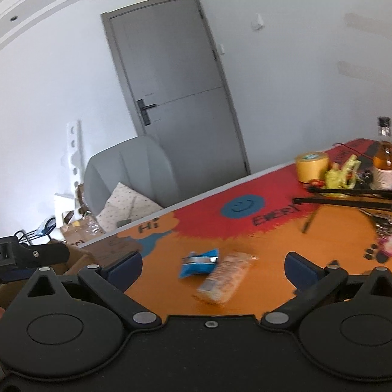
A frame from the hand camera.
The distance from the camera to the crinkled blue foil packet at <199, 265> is 314 millimetres.
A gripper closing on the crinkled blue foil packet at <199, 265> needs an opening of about 30 millimetres.
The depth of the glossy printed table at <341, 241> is 295 millimetres.
